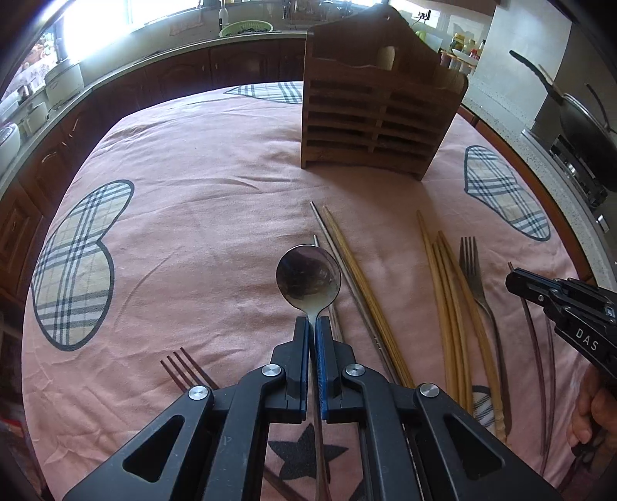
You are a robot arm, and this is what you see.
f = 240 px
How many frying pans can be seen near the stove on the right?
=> There is one dark pan near the stove.
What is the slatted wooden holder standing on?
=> It is standing on a table covered with a pink cloth.
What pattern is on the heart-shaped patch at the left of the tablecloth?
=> A blue and white plaid
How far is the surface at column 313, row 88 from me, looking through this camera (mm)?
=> Roughly 189 mm from the viewpoint.
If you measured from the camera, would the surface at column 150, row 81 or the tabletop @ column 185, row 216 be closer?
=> Closer: the tabletop @ column 185, row 216
